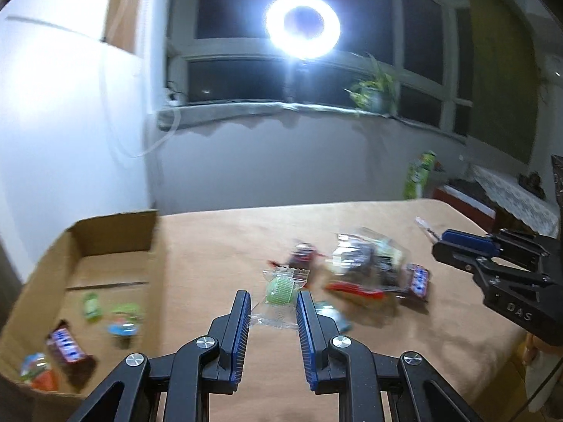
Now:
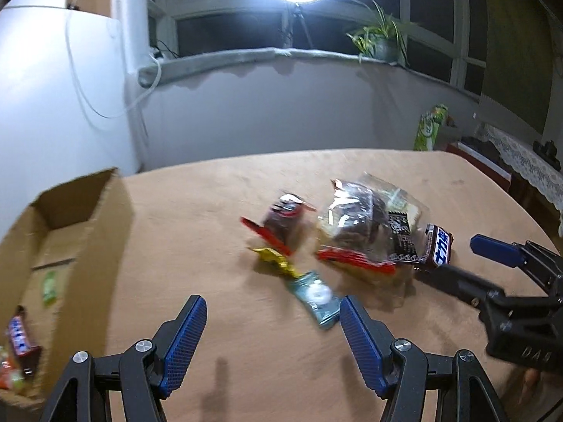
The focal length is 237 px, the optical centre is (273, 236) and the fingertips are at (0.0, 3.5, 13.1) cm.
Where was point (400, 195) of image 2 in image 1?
[388, 242]
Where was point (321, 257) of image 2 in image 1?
[329, 290]
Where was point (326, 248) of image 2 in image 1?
[332, 281]
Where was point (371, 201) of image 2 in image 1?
[365, 249]
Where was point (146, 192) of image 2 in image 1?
[177, 234]
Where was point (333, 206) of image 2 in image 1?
[337, 253]
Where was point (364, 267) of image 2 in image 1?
[361, 295]
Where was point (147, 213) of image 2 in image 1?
[181, 252]
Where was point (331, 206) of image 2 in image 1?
[335, 253]
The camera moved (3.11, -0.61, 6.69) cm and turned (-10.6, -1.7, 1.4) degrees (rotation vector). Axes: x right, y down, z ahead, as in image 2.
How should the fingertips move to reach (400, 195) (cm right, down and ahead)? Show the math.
In image 1: (388, 242)
Lens distortion: too large to triangulate
Depth ≈ 21.6 cm
Right of the camera ≈ 13.2 cm
Down from the camera ≈ -4.3 cm
From the fingertips = (right, down, depth) - fingertips = (13.2, -4.3, 21.6) - (0.0, 3.5, 13.1) = (13.2, -7.8, 8.5) cm
Would closing now pinch that exact spot? no
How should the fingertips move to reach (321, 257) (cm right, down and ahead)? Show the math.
In image 1: (329, 290)
Lens distortion: too large to triangulate
Depth ≈ 15.4 cm
Right of the camera = (x - centre x) * depth / focal length = (321 - 273) * 15.4 / 237 = 3.1 cm
Down from the camera = (y - centre y) * depth / focal length = (257 - 236) * 15.4 / 237 = 1.4 cm
From the fingertips = (right, down, depth) - fingertips = (3.1, 1.4, 15.4) - (0.0, 3.5, 13.1) = (3.1, -2.1, 2.3) cm
Would closing now pinch that exact spot? no
